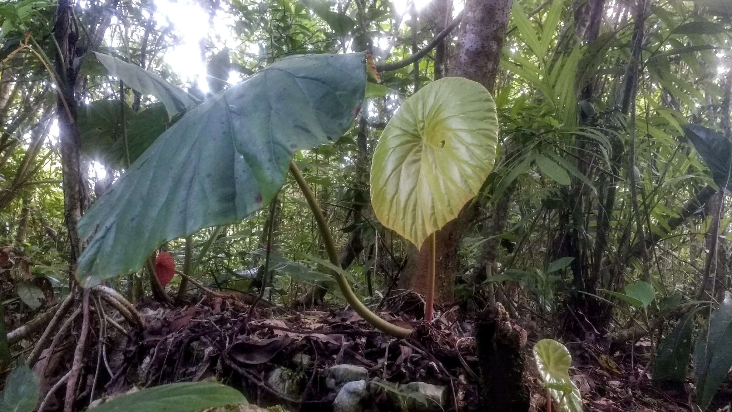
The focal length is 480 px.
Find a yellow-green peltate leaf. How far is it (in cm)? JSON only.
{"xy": [433, 156], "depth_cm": 58.2}
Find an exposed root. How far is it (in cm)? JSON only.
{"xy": [50, 329], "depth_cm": 71.1}
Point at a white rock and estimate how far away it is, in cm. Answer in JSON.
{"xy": [424, 395], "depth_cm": 61.4}
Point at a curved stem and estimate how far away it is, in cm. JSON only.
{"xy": [337, 261], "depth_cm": 63.5}
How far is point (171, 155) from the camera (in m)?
0.490
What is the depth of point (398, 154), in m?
0.615
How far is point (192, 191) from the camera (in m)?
0.449
